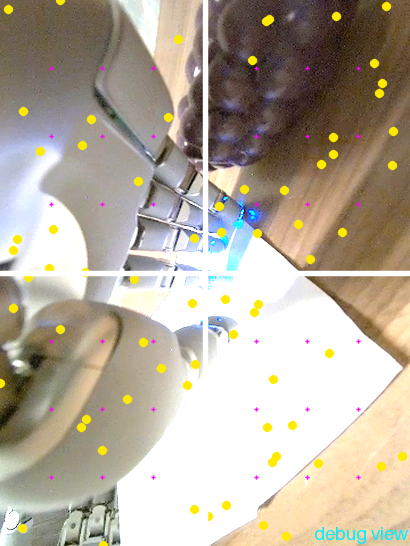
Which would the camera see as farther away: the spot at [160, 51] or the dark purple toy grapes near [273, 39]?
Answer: Between the spot at [160, 51] and the dark purple toy grapes near [273, 39], the object deeper in the scene is the spot at [160, 51].
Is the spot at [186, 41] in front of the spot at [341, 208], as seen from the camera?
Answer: No
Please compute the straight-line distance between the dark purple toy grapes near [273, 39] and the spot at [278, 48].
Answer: The real-world distance between the dark purple toy grapes near [273, 39] and the spot at [278, 48] is approximately 3mm.
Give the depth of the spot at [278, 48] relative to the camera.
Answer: Seen from the camera, the spot at [278, 48] lies at a depth of 84mm.
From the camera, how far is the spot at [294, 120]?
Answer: Seen from the camera, the spot at [294, 120] lies at a depth of 118mm.
